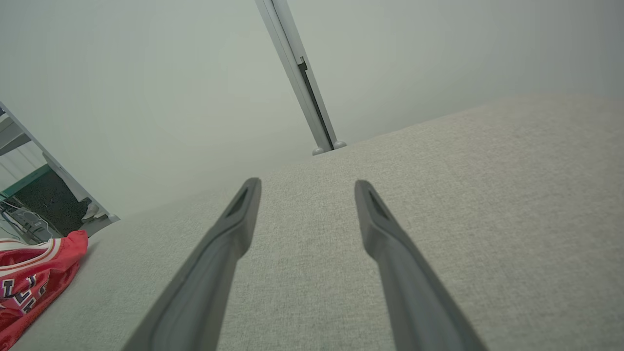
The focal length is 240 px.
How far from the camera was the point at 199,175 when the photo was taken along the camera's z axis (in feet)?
2.753

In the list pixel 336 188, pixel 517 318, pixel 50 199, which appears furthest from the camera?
pixel 50 199

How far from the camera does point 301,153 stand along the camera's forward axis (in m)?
0.751

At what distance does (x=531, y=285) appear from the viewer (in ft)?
0.494

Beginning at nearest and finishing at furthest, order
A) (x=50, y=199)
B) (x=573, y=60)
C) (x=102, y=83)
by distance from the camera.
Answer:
(x=573, y=60), (x=102, y=83), (x=50, y=199)

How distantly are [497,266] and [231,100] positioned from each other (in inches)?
26.92

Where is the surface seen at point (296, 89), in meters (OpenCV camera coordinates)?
(-0.038, -0.226, 0.646)

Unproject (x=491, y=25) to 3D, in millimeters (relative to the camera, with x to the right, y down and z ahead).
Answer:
(405, -330, 516)

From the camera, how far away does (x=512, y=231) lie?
7.21 inches

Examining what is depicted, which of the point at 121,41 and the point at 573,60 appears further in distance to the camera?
the point at 121,41

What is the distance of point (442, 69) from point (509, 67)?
15.7 cm

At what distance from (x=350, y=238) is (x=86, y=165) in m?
1.093

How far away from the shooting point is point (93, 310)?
29.8 centimetres

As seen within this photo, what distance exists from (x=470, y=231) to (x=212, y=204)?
15.21 inches

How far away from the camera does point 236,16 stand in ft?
1.852

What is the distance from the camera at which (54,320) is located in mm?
315

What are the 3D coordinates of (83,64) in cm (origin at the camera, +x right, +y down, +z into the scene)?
(-66.2, -31.4, 66.1)

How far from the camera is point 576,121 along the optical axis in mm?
256

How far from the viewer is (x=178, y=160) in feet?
2.675

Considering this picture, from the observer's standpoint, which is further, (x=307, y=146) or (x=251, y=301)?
(x=307, y=146)

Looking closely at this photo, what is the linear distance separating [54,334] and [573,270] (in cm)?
55.0

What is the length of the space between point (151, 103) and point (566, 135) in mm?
901

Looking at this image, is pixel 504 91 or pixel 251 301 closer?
pixel 251 301
